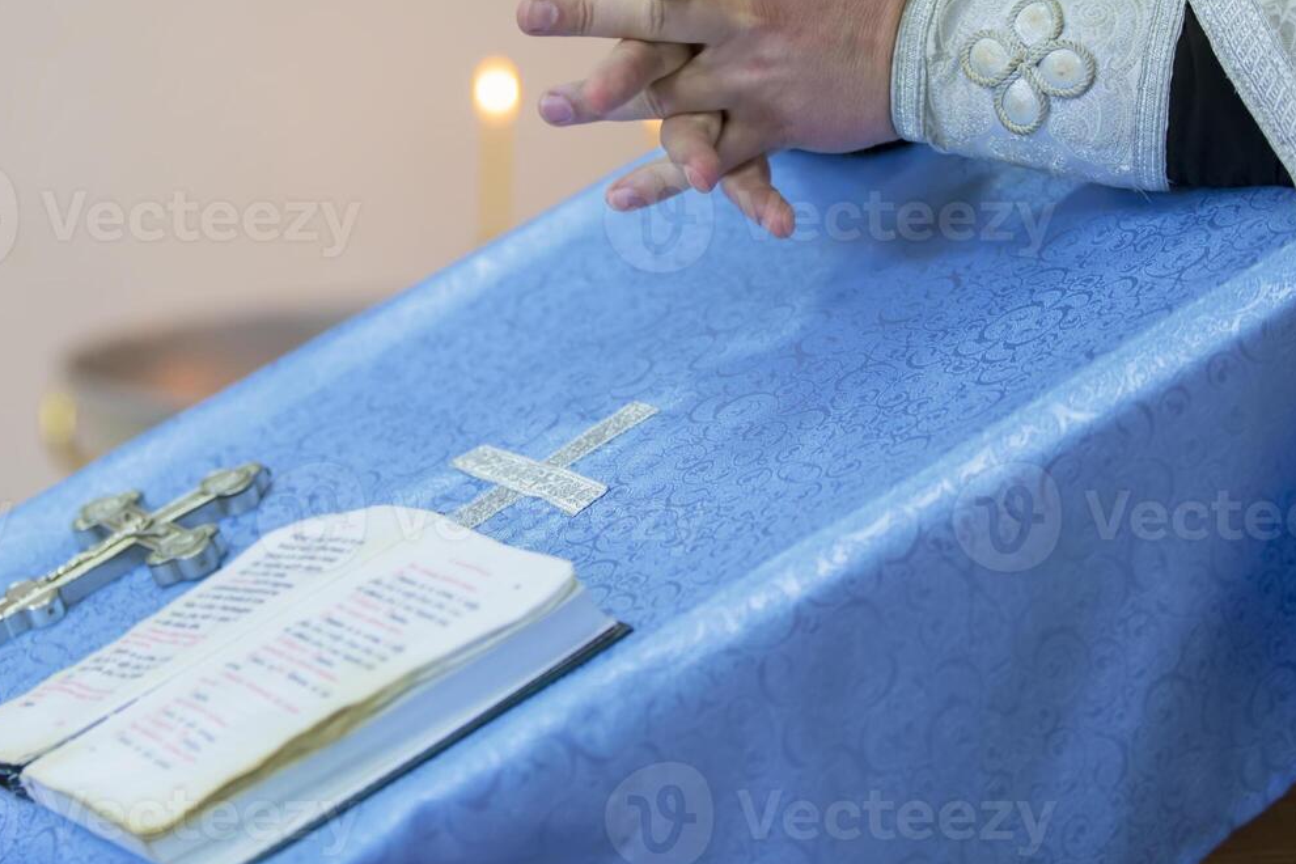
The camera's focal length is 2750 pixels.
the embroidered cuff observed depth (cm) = 111
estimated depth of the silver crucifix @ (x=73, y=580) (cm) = 113
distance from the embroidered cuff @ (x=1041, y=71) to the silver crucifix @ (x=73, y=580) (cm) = 45
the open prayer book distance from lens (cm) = 94
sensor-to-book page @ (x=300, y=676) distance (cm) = 94
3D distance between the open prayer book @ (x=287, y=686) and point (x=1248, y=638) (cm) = 37
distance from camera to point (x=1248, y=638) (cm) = 103
